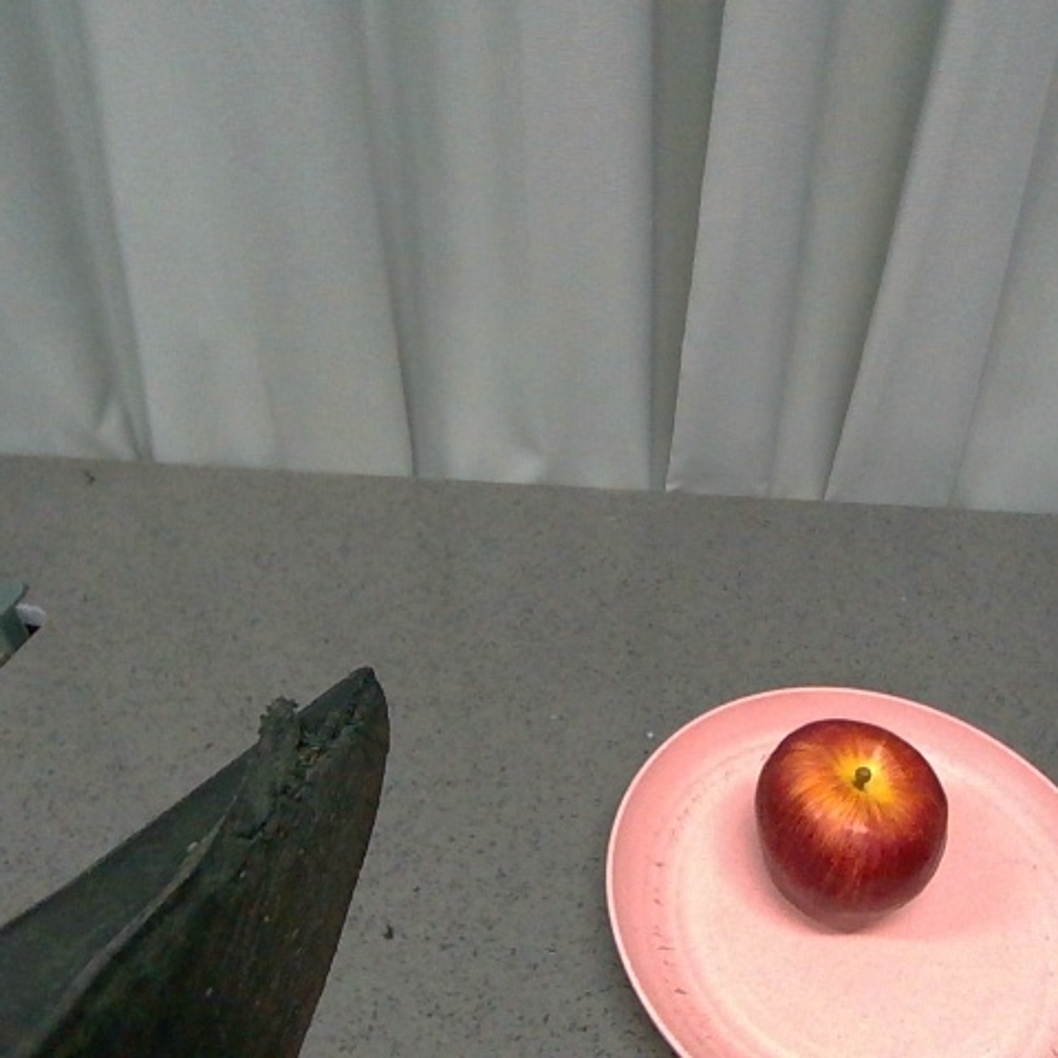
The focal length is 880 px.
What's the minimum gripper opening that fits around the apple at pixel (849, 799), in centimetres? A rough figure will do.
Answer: Something like 8 cm.
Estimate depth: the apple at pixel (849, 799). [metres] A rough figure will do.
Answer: The apple at pixel (849, 799) sits about 0.36 m away.
